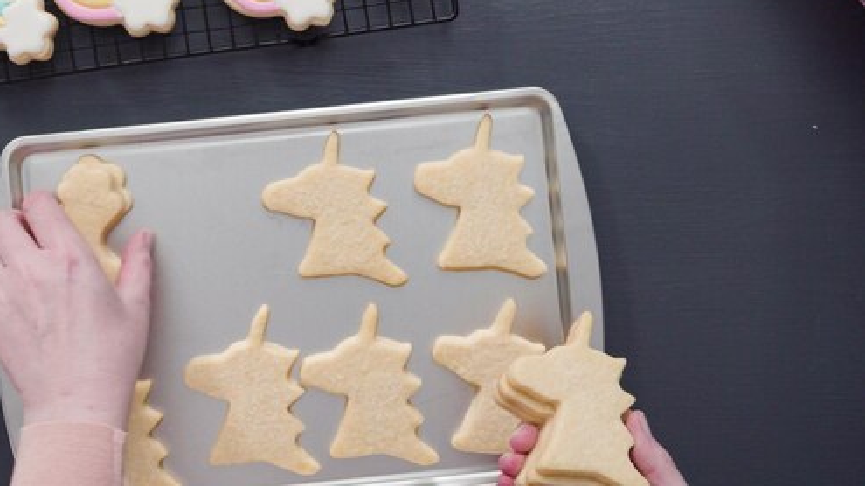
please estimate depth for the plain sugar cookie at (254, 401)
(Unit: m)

Roughly 0.979 m from the viewpoint.

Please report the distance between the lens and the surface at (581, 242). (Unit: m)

I'd say 0.973 m.

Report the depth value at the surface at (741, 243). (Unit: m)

1.003 m, roughly.

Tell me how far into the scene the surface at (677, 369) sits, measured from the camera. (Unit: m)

1.005 m from the camera.

